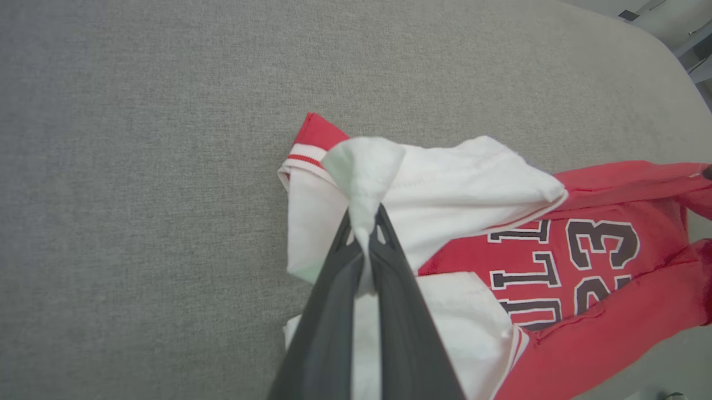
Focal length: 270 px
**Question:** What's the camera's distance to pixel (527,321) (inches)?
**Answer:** 7.5 inches

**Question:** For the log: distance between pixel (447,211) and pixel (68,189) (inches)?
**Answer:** 7.9 inches

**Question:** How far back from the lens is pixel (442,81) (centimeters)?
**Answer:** 23.0 centimeters

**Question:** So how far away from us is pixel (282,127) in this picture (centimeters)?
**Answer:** 17.8 centimeters

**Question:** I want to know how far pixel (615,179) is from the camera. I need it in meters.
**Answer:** 0.229 meters

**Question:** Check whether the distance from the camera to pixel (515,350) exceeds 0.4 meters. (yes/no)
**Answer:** no

